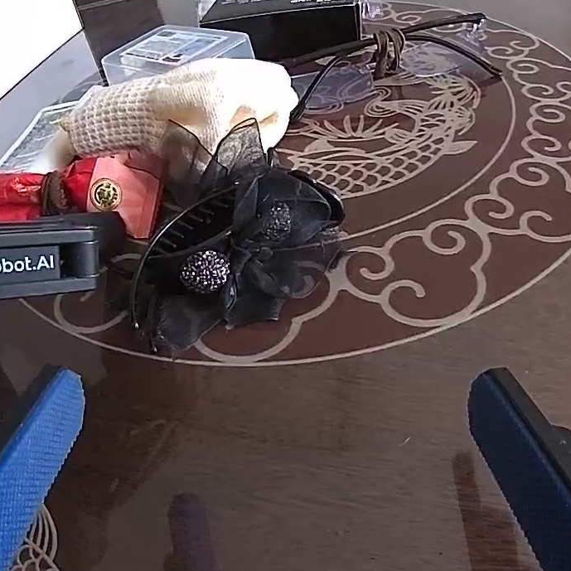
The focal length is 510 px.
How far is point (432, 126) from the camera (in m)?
0.24
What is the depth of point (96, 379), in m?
0.17
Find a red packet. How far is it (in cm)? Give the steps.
Position in the image: (123, 183)
Edges: (66, 195), (161, 195)
Span in pixels = 161 − 66 = 95 px
Physical span ≈ 4.3 cm
Distance = focal length × physical span ÷ span in pixels = 510 × 4.3 ÷ 95 = 23.1 cm
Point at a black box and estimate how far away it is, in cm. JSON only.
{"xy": [297, 19], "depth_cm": 30.2}
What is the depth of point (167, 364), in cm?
16.7
